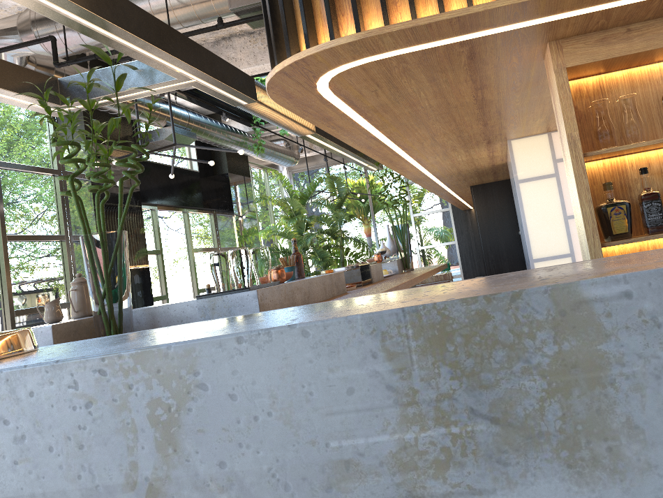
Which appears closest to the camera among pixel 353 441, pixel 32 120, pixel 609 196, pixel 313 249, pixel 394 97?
pixel 353 441

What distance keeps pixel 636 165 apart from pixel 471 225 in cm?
1206

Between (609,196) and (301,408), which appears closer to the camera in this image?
(301,408)

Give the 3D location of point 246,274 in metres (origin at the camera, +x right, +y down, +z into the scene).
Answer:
(-0.40, 0.12, 3.04)

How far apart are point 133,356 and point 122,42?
2243 millimetres

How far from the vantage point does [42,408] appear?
0.75 metres

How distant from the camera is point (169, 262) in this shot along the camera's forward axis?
33.6 feet

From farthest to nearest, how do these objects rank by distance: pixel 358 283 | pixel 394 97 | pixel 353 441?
1. pixel 358 283
2. pixel 394 97
3. pixel 353 441

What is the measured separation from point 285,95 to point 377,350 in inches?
88.4

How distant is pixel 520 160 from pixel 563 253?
821mm

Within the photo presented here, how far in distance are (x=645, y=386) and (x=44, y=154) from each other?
8.32m

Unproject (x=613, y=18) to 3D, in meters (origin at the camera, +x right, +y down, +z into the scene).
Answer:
(1.10, -0.90, 2.27)

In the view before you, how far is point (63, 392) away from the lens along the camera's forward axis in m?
0.74

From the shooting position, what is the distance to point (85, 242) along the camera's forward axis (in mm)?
2907

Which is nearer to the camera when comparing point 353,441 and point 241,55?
point 353,441

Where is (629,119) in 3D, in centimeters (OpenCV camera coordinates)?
(122, -53, 241)

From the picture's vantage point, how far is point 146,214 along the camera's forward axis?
387 inches

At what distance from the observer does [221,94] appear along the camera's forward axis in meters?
3.55

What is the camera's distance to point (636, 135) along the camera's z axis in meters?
2.40

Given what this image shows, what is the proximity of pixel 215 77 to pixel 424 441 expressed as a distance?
2942mm

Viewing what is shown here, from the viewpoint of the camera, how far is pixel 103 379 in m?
0.73

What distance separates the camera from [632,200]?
2.60 meters

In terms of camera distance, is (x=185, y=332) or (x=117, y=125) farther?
(x=117, y=125)
